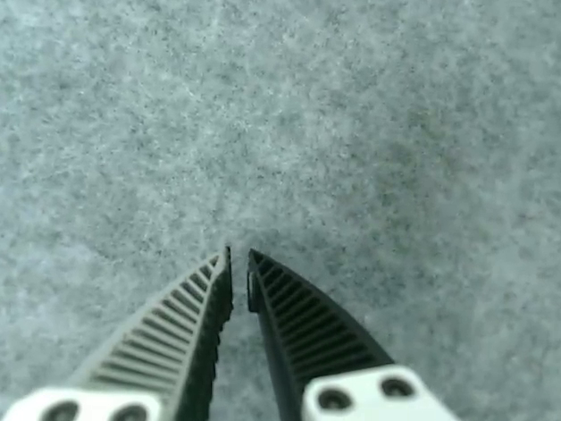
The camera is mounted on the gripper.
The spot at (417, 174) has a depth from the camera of 149 mm.
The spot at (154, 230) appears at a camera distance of 133 mm.
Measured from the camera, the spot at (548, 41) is 160 mm away.
